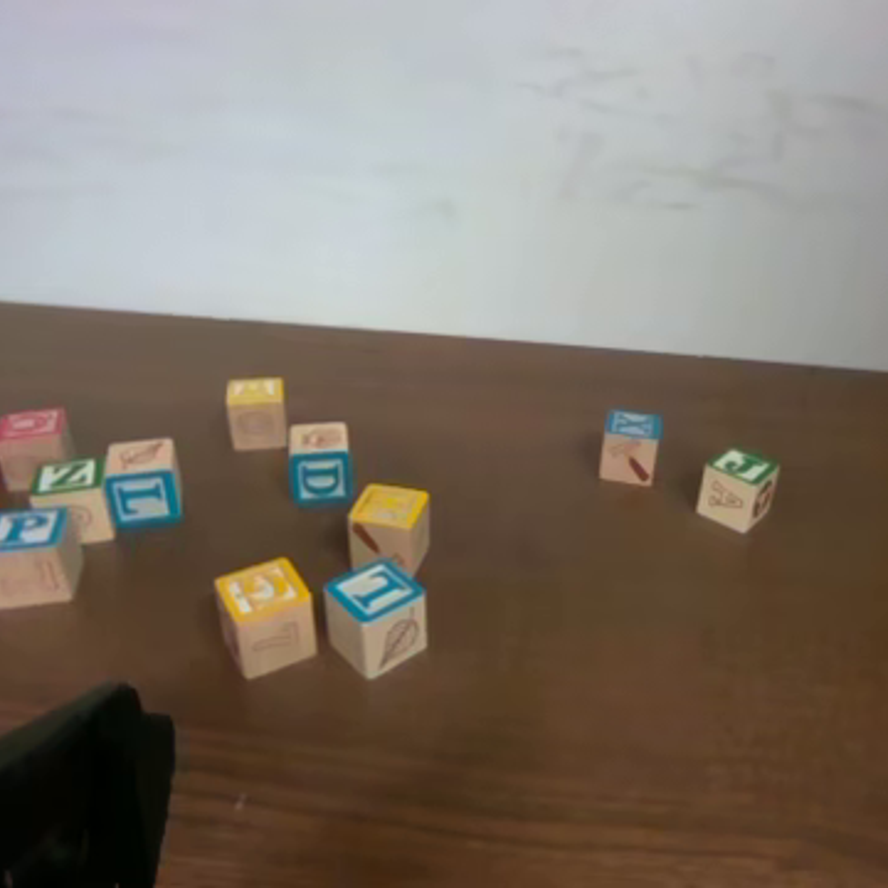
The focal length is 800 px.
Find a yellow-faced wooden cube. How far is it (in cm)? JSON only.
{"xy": [262, 593], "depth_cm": 31.8}
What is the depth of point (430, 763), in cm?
29.2
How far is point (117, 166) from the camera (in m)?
0.582
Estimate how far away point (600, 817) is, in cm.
27.7
